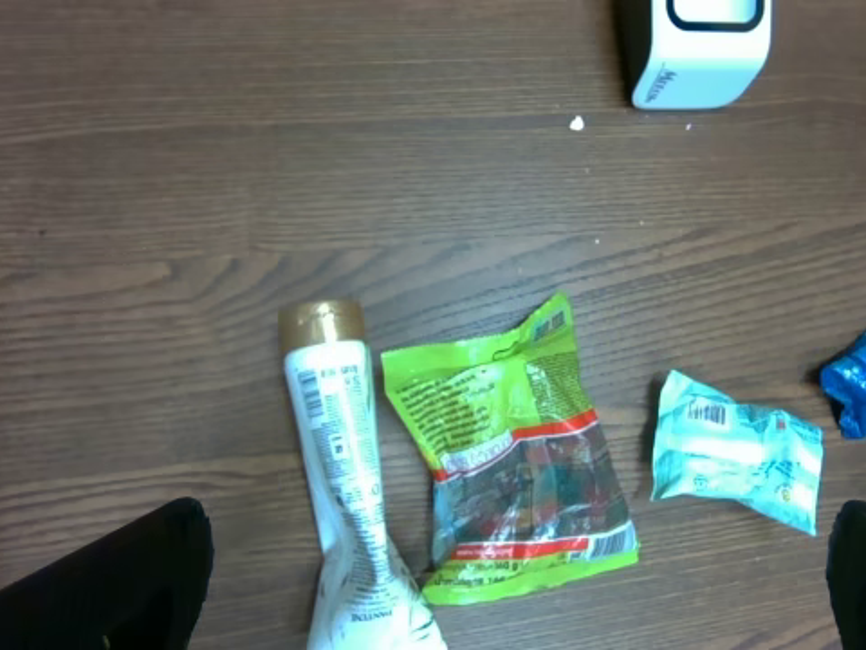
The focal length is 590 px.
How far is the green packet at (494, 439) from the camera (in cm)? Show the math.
True size ≈ 15.4 cm
Opposite edges: (467, 342), (537, 589)
Size in pixels = √((537 - 467)² + (589 - 342)²) = 257 px
Distance from the camera = focal length · true size / size in pixels = 590 · 15.4 / 257 = 35.4 cm
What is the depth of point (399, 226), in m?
0.390
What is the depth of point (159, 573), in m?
0.082
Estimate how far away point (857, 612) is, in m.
0.081
